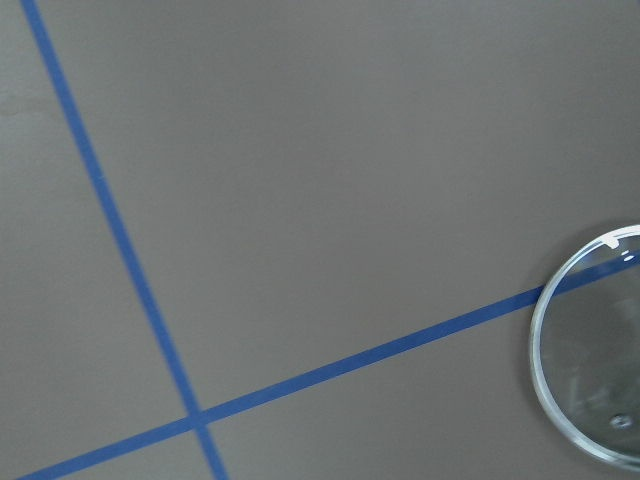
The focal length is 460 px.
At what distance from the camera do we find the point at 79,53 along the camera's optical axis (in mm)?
329

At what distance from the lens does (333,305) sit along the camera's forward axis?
0.332 m

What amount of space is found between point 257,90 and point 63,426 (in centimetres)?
28.3

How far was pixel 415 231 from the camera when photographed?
32.9cm

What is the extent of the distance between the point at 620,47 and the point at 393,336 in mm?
257

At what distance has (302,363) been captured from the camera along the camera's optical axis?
0.334 m

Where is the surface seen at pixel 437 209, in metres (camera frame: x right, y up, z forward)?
(0.083, 0.023, 0.328)

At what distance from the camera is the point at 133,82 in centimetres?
32.9

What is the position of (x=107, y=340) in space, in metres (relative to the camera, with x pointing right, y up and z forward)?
(-0.154, -0.072, 0.336)

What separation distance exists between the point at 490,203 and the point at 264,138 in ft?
0.544

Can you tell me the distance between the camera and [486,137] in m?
0.325

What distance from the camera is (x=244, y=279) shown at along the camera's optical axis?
1.091ft

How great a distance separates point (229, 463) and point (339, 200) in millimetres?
207

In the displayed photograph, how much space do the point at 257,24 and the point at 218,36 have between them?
0.029 meters

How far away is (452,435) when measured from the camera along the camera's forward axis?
13.17 inches

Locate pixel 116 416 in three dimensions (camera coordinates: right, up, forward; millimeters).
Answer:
(-149, -128, 339)

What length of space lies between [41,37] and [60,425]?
282mm

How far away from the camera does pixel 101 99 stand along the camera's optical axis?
0.330 m
